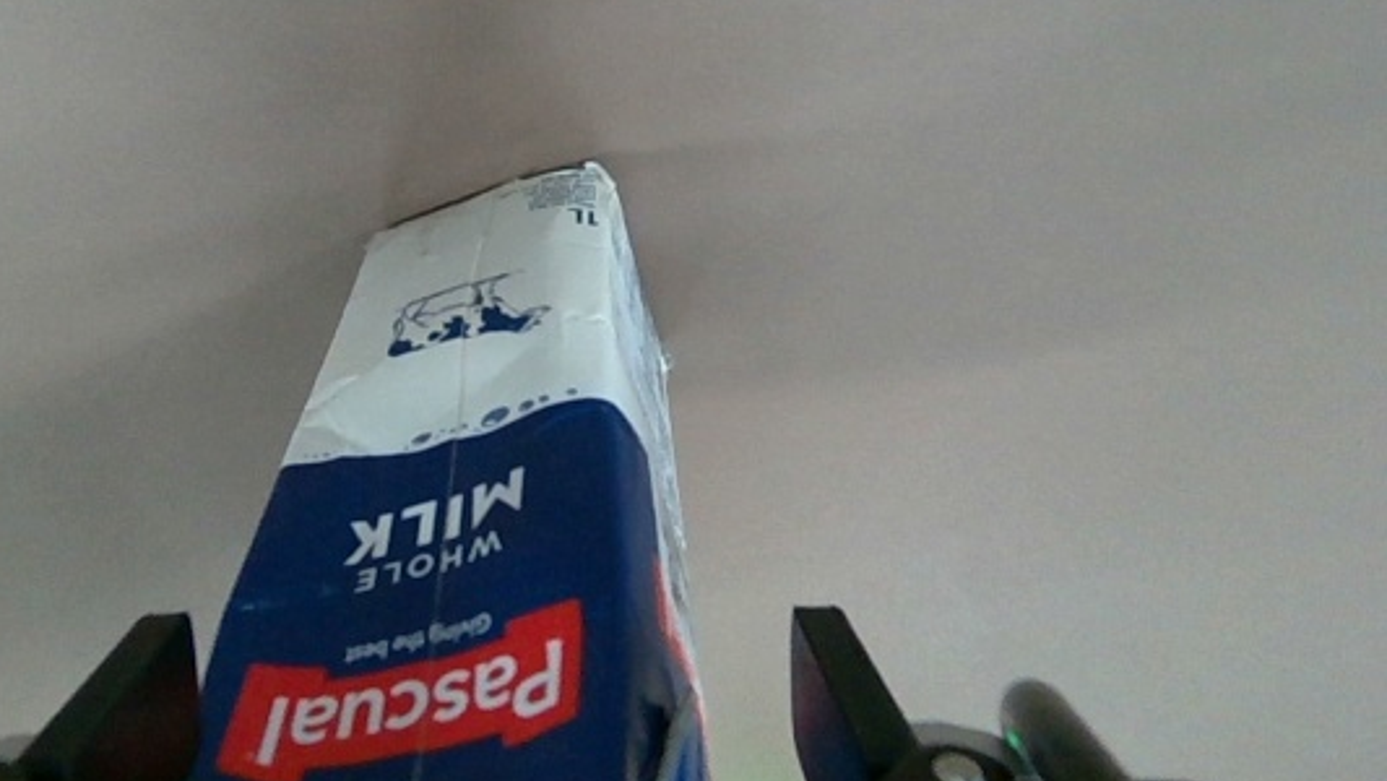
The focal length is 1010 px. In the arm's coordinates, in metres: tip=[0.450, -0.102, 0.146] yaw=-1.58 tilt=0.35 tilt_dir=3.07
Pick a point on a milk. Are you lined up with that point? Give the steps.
Milk: pixel (480, 545)
Where the gripper would land: (527, 236)
Error right in the image ≈ -0.001 m
Error up in the image ≈ 0.019 m (measured in the arm's xy plane; from this camera angle, the point appears below the landing spot)
Image right, in the arm's axes = (cos(yaw), sin(yaw)) = (cos(-1.58), sin(-1.58)) = (-0.009, -1.000)
Image up, in the arm's axes = (-sin(yaw), cos(yaw)) = (1.000, -0.009)
Move = error right * image right + error up * image up = -0.001 * (-0.009, -1.000) + 0.019 * (1.000, -0.009) = (0.019, 0.001) m
New position = tip + move = (0.450, -0.102) + (0.019, 0.001) = (0.469, -0.101) m
Distance to move = sqrt(0.019^2 + 0.001^2) = 0.019 m
Lined up (within 0.02 m)? 0.019 < 0.02, so yes
